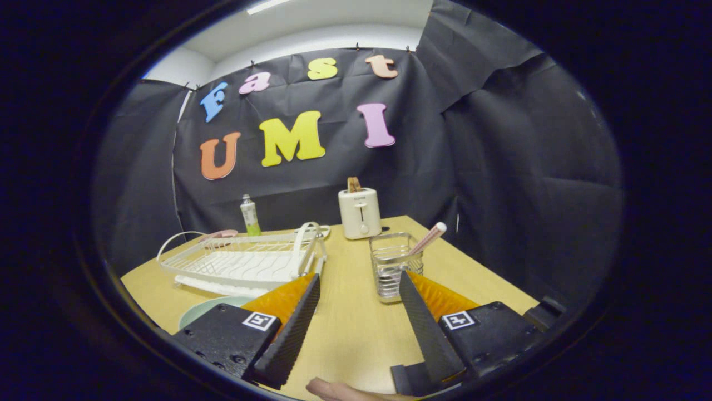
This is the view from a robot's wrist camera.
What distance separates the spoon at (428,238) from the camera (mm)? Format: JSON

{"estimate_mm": 189}

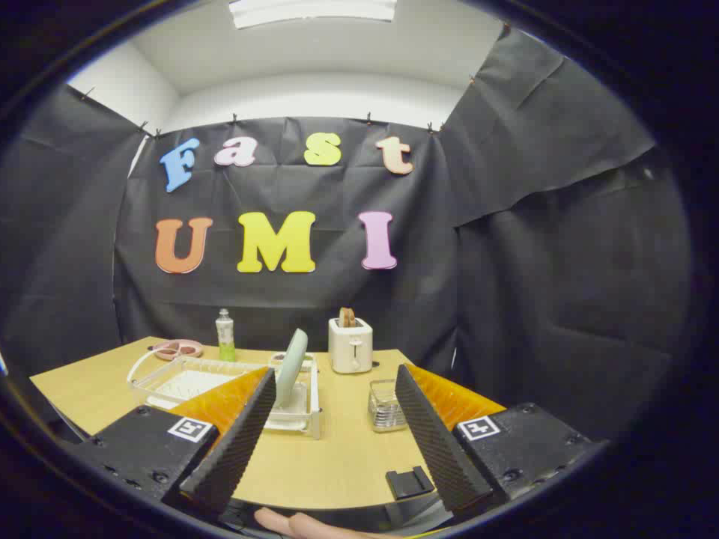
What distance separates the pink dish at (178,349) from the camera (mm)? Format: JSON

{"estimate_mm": 670}

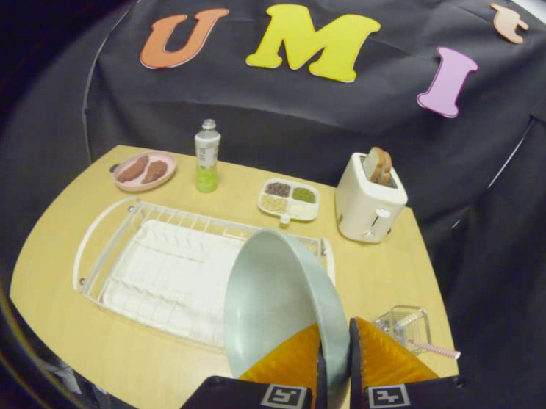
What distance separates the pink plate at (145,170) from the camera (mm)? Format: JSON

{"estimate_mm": 686}

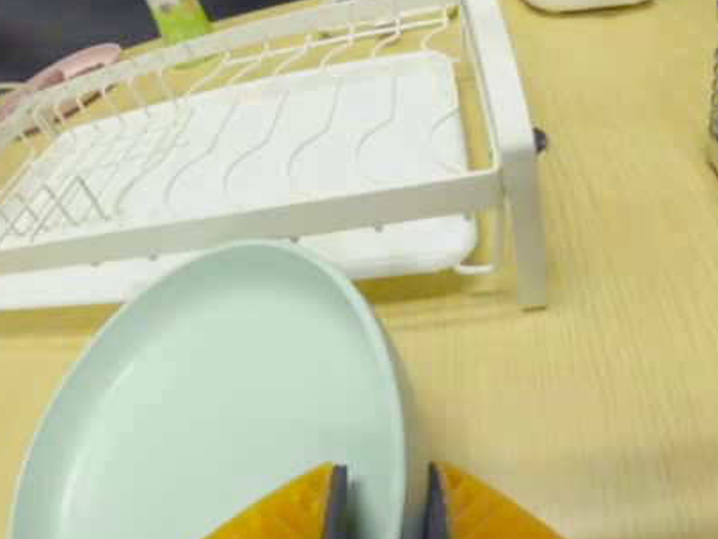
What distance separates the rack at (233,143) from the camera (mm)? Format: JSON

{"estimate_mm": 395}

